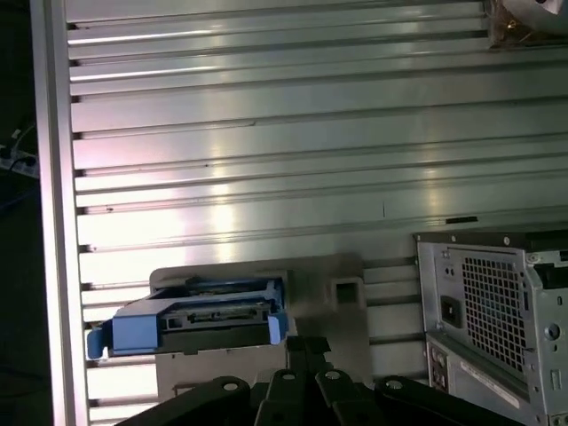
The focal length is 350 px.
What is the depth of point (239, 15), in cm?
38.0
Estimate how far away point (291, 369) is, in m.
0.117
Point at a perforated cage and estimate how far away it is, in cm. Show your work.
Position in the image: (492, 284)
Opposite edges: (490, 260), (498, 360)
Size in pixels = √((498 - 490)² + (360 - 260)²) = 100 px
Real size ≈ 7.4 cm
Distance from the camera = focal length × real size / size in pixels = 350 × 7.4 / 100 = 25.9 cm
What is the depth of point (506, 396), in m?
0.228
